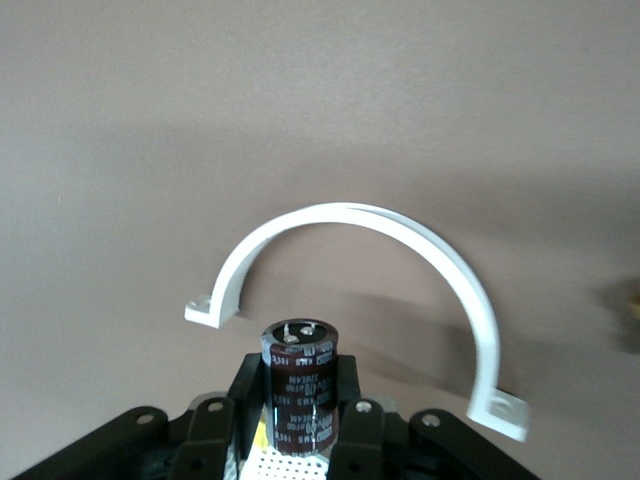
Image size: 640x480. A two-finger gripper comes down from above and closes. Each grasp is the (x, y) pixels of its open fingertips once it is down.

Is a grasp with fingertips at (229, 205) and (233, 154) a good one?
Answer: No

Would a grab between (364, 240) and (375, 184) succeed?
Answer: Yes

